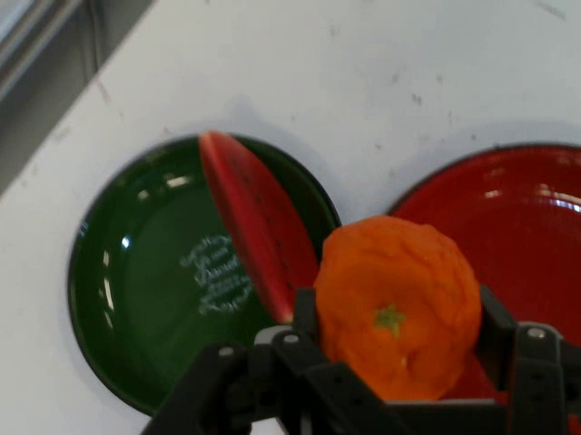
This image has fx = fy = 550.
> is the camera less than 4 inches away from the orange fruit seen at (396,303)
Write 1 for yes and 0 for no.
0
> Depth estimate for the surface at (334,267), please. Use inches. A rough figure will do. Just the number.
7
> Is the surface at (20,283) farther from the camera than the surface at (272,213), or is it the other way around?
surface at (20,283)
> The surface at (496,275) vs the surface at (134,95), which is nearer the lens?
surface at (496,275)
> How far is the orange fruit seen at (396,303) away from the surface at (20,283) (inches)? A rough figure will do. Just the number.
17
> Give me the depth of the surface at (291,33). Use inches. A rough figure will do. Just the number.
19
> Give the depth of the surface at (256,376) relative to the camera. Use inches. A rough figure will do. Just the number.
5
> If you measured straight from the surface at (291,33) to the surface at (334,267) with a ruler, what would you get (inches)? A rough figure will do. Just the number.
14
